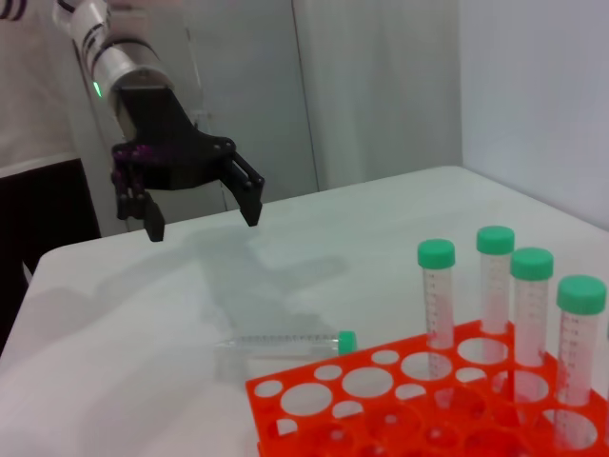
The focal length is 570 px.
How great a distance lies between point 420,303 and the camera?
0.522m

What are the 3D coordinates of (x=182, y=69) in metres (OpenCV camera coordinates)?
(-0.407, -0.510, 1.835)

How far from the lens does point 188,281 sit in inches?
24.30

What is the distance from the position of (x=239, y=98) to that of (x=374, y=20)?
2.413ft

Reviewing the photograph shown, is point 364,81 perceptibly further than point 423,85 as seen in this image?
Yes

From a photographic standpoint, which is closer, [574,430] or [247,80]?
[574,430]

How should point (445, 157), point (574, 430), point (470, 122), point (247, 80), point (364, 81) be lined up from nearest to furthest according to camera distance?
point (574, 430), point (470, 122), point (445, 157), point (364, 81), point (247, 80)

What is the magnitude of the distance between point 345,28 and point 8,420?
1211 millimetres

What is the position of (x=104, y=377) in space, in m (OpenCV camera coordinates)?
(-0.167, 0.119, 0.470)

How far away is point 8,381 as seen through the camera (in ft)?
1.577

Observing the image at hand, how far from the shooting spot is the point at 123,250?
719 mm

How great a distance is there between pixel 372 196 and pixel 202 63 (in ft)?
3.978

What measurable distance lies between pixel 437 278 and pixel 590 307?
0.086m

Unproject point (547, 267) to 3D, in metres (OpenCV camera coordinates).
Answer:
(0.122, 0.019, 0.298)

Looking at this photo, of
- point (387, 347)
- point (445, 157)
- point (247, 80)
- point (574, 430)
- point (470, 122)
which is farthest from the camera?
point (247, 80)

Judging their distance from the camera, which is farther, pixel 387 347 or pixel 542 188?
pixel 542 188

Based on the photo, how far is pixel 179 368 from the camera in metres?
0.468

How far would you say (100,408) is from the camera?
43.3 cm

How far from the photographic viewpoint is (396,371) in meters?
0.339

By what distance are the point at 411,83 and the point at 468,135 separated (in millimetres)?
340

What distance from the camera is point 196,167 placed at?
1.403 feet

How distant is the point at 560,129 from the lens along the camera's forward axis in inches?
25.28

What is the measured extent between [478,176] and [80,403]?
0.605m
